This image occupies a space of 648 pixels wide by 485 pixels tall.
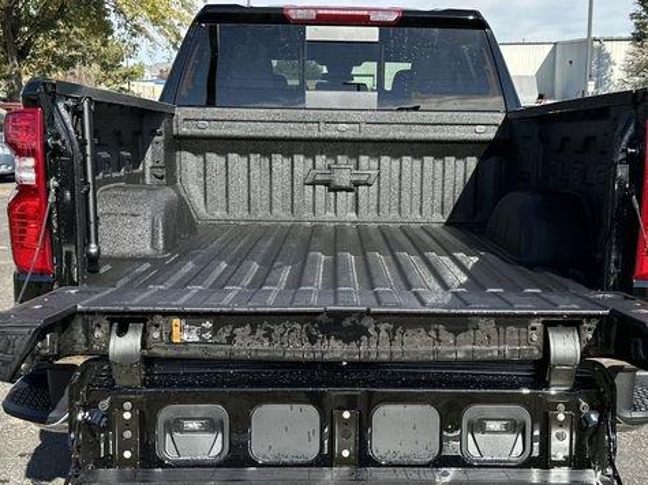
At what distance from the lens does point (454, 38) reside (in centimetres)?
484

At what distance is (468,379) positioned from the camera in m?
2.66

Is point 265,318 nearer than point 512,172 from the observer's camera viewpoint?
Yes

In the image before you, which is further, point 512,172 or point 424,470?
point 512,172

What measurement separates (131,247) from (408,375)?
1466mm

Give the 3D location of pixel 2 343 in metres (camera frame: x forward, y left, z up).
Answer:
(2.44, 1.01, -0.32)

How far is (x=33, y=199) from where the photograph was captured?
2.86 metres

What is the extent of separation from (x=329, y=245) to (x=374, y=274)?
2.33ft

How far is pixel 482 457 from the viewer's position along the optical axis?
2.63 meters

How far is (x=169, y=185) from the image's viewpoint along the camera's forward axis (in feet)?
13.9

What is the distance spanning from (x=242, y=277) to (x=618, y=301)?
4.87ft

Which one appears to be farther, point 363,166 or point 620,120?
point 363,166

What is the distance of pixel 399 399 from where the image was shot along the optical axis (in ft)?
8.54

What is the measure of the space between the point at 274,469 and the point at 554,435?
3.24 feet

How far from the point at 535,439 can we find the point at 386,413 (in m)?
0.53

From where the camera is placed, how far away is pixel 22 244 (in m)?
2.92

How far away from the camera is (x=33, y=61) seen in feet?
81.5

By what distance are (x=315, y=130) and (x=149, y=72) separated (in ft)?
254

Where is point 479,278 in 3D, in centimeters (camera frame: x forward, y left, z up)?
(317, -65, -15)

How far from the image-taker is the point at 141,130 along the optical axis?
3988 mm

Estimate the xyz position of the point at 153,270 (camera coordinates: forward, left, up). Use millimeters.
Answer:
(3277, 722, -120)
